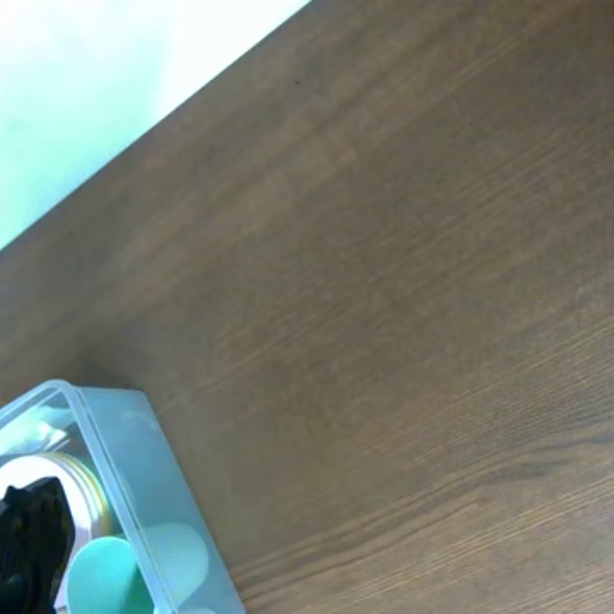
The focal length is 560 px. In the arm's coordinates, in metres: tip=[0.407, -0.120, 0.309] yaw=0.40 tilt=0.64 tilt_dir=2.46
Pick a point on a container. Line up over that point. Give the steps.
Container: at (89, 423)
Where the gripper would land: (486, 408)
Gap right in the image ≈ -0.270 m
Gap up in the image ≈ -0.014 m
Image right, in the arm's axes = (cos(yaw), sin(yaw)) = (cos(0.40), sin(0.40)) = (0.921, 0.389)
Image up, in the arm's axes = (-sin(yaw), cos(yaw)) = (-0.389, 0.921)
Move = gap right × image right + gap up × image up = -0.270 × (0.921, 0.389) + (-0.014) × (-0.389, 0.921) = (-0.243, -0.118) m
Goal = tip + move = (0.407, -0.120) + (-0.243, -0.118) = (0.164, -0.238) m
Length of the move = √((-0.243)² + (-0.118)²) = 0.270 m
Lined up before the move (within 0.02 m)? 0.270 ≥ 0.02, so no
